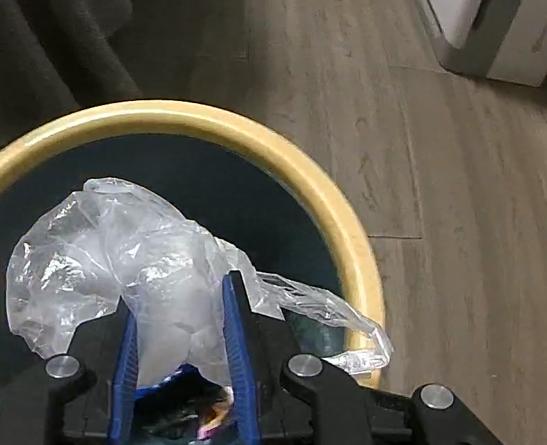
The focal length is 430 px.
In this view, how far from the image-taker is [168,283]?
108mm

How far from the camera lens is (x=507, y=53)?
610mm

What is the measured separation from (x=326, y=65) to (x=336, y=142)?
15.1 cm

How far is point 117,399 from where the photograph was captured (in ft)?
0.233

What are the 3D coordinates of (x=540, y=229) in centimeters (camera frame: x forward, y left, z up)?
(54.2, -39.8, -2.0)

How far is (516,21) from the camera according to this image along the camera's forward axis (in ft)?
1.811

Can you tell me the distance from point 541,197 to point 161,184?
1.867 ft

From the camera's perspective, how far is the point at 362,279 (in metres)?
0.210

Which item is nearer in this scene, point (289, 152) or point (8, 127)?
point (289, 152)

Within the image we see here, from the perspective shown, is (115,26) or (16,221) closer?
(16,221)

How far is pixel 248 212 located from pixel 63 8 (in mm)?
252

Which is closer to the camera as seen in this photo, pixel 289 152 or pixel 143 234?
pixel 143 234

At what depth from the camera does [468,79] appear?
0.657m

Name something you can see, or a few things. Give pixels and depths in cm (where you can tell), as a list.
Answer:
- grey wood-plank floor [454, 118]: 61.7 cm
- yellow-rimmed bin [356, 215]

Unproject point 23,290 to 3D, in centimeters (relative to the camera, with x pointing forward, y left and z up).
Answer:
(12.4, 8.2, -2.5)

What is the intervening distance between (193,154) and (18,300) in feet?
0.522

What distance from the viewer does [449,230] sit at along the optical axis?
0.533 meters

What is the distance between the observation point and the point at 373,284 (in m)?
0.209
